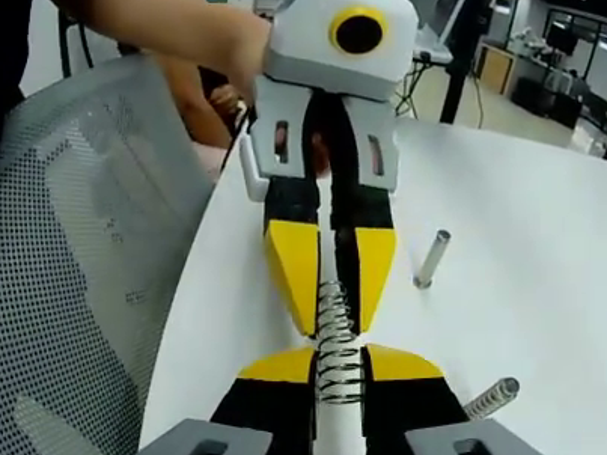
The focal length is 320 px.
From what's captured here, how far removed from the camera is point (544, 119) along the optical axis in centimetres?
365.2

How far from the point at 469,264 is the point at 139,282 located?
12.00 inches

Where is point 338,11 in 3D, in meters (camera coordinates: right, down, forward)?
(0.014, -0.097, 0.119)

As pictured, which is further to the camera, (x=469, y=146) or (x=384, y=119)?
(x=469, y=146)

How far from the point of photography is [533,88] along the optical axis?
3.555 metres

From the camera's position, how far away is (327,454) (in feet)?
0.514

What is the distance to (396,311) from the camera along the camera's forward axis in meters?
0.244

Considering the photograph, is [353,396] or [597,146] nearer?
[353,396]

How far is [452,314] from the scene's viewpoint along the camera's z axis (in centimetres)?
24.2

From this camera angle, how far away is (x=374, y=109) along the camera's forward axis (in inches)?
6.71

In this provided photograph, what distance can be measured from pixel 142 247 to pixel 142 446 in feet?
0.524

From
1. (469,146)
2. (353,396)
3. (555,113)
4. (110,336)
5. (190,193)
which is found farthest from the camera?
(555,113)

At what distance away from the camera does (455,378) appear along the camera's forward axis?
0.642ft

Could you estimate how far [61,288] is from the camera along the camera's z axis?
0.535 ft

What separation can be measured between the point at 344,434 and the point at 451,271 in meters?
0.184

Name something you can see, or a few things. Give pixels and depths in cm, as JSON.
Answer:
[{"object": "spring", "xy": [338, 339], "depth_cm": 12.3}]

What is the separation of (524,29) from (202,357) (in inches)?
250.24

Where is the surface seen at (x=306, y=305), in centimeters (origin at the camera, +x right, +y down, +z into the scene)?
(0.1, 3.1, 12.7)
